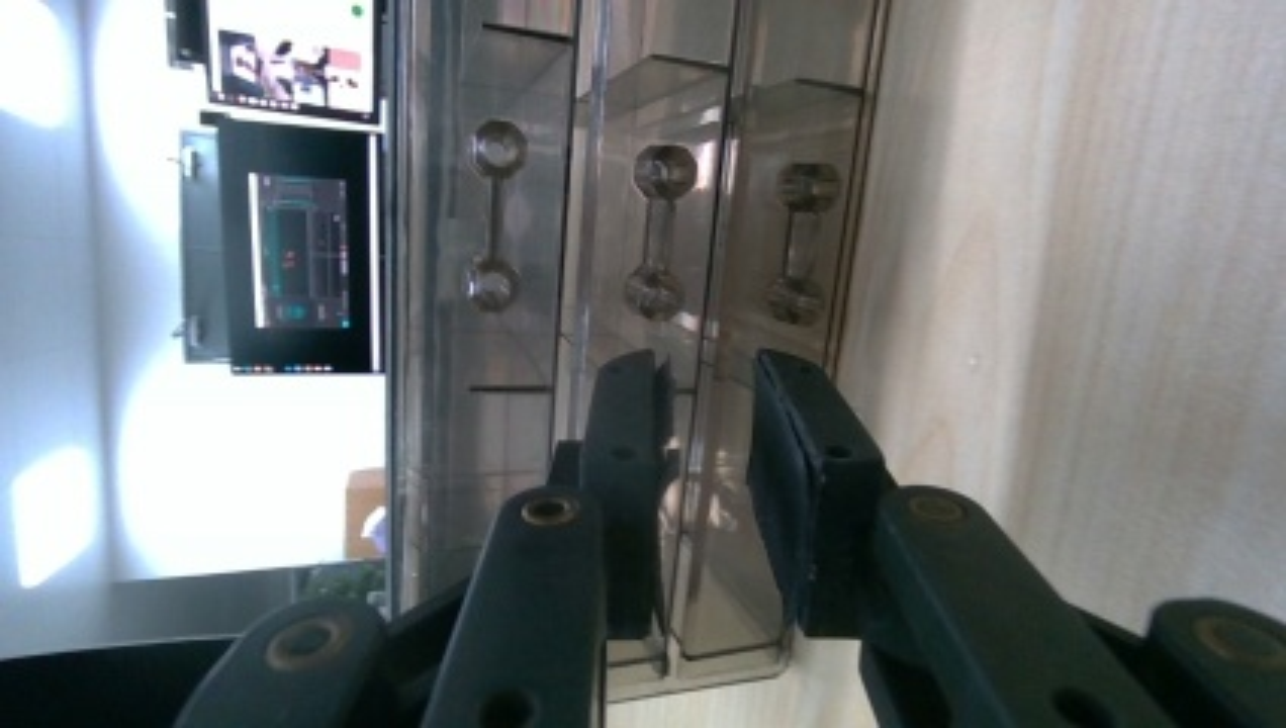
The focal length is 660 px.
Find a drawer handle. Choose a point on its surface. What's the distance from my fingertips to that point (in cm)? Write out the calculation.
Where the fingertips would meet: at (699, 408), depth ≈ 11.4 cm
Drawer handle: at (659, 232), depth ≈ 14.2 cm
Ahead = object depth − fingertip depth = 14.2 − 11.4 = 2.8 cm
Right of the fingertips ≈ -0.6 cm
Down from the fingertips ≈ -3.6 cm
Distance = √(ahead² + right² + down²) = √(2.8² + (-0.6)² + (-3.6)²) = 4.6 cm
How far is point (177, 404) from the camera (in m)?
3.123
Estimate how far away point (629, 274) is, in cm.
14.3
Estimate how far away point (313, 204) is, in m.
1.608
